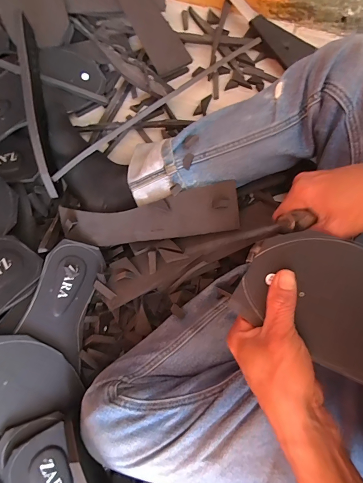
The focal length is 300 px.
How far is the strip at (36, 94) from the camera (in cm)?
43.3
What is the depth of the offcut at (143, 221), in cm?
43.6
